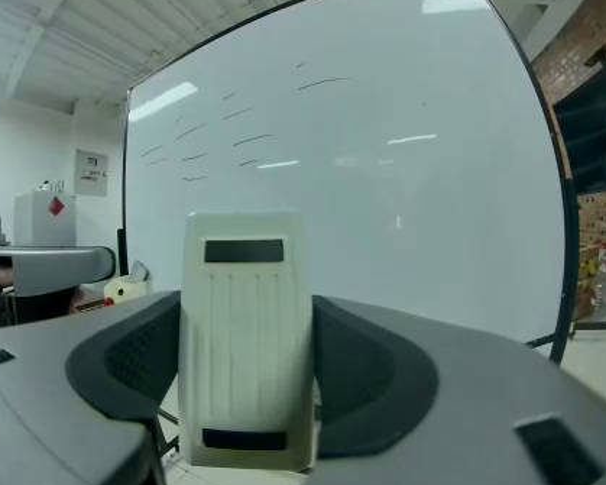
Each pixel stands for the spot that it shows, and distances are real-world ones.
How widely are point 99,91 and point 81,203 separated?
1380 mm

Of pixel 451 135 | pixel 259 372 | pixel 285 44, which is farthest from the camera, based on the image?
pixel 285 44

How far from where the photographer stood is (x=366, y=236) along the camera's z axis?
41.6 cm

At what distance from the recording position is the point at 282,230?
0.090 m

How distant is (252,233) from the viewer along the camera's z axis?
88 mm

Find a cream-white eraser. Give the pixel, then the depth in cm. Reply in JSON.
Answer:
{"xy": [246, 336], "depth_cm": 8.1}

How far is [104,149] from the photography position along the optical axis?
6.185 feet

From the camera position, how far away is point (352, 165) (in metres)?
0.402

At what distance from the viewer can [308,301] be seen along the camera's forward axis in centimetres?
8.8

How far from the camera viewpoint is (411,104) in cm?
35.7

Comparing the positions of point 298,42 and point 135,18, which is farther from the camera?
point 135,18

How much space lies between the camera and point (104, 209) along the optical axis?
2029 millimetres

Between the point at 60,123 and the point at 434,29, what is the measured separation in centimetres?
342.4

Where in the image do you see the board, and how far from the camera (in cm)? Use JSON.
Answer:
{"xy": [370, 168], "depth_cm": 39.5}

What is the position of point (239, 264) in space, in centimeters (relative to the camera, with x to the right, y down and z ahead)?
(-2.5, 0.9, 8.5)

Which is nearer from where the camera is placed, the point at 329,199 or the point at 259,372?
the point at 259,372

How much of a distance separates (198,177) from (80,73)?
2452 mm

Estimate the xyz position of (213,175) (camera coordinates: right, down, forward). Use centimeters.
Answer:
(-21.5, -15.6, 47.8)

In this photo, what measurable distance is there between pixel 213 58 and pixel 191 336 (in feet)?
2.229
